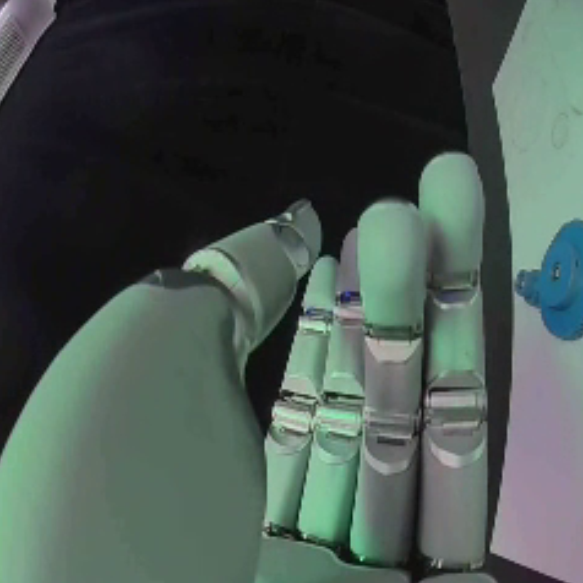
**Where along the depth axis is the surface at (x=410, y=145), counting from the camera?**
29.1in

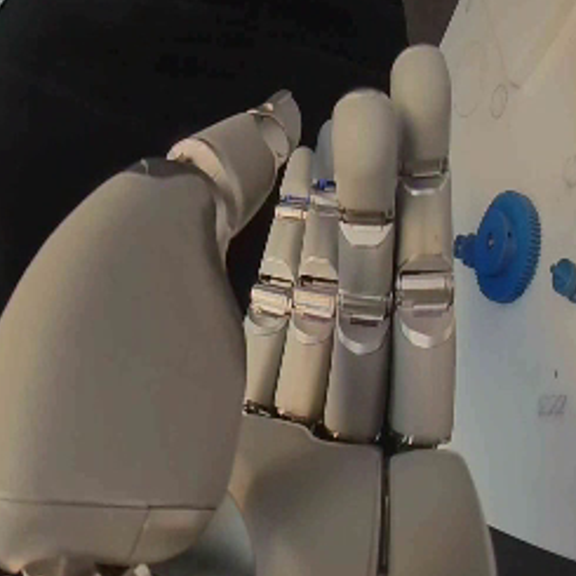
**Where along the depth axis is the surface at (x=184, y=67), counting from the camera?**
28.2in

